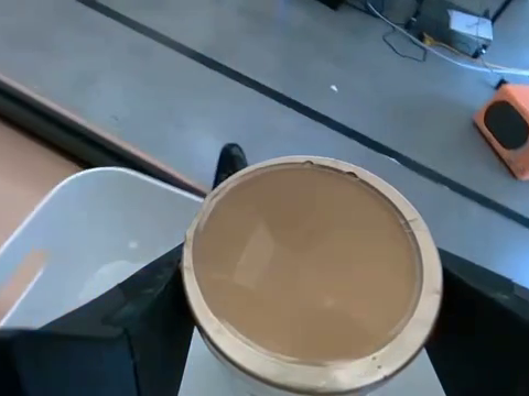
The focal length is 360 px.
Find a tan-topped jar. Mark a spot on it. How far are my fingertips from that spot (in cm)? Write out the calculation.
Where the fingertips would meet: pixel (297, 259), depth: about 10.9 cm
Tan-topped jar: pixel (311, 264), depth: about 8.3 cm
Ahead = object depth - fingertip depth = 8.3 - 10.9 = -2.6 cm
Right of the fingertips: about 0.1 cm
Down from the fingertips: about -0.3 cm
Straight-line distance = sqrt(ahead^2 + right^2 + down^2) = sqrt((-2.6)^2 + 0.1^2 + (-0.3)^2) = 2.6 cm
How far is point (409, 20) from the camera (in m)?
2.339
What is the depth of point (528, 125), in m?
1.644
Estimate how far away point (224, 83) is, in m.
1.682
